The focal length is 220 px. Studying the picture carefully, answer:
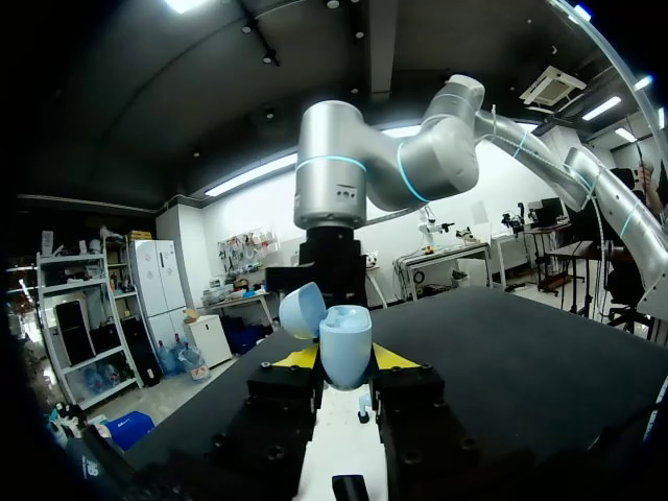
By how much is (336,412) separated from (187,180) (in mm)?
4332

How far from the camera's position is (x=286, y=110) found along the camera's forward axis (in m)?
2.534

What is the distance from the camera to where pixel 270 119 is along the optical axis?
103.47 inches

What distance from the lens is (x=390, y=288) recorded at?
2940mm

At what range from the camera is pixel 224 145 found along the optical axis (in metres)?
2.802

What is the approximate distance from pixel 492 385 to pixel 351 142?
0.345 metres

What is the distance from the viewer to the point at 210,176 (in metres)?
2.940

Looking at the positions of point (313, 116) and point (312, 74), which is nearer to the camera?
point (313, 116)

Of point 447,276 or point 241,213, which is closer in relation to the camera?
point 447,276

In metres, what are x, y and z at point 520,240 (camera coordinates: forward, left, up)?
(2.857, -2.852, 0.371)

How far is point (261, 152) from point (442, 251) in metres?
2.850

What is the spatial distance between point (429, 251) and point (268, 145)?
272.1 centimetres

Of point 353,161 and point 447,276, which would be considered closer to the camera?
point 353,161

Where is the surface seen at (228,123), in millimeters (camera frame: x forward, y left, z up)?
(2374, 1764, 2025)

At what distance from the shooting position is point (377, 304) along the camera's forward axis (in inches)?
117.45

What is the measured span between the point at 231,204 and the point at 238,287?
1461mm

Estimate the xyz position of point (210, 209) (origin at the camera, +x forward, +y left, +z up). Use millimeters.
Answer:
(3426, 2583, 995)

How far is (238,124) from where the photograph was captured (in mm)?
2478

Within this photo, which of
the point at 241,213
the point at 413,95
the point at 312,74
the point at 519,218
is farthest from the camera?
the point at 241,213

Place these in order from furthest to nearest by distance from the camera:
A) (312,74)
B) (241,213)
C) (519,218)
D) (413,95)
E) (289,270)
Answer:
(241,213) > (413,95) > (519,218) > (312,74) > (289,270)

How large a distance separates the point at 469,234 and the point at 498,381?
2.346 meters

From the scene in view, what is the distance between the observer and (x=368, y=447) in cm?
15.0

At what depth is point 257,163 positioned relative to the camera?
276.8 cm
